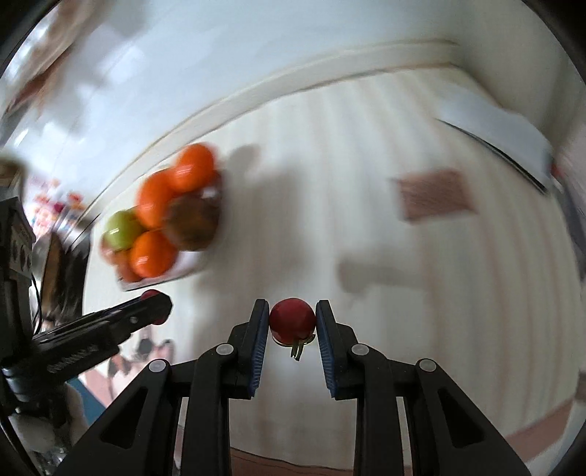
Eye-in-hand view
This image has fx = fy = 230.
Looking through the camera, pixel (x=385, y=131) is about 20.7 cm away.
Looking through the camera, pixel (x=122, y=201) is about 42.9 cm away.
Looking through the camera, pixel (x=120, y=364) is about 27.6 cm away.
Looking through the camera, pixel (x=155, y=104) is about 27.9 cm away.
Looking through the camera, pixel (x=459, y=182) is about 16.2 cm away.
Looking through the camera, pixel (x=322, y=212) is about 20.9 cm away.
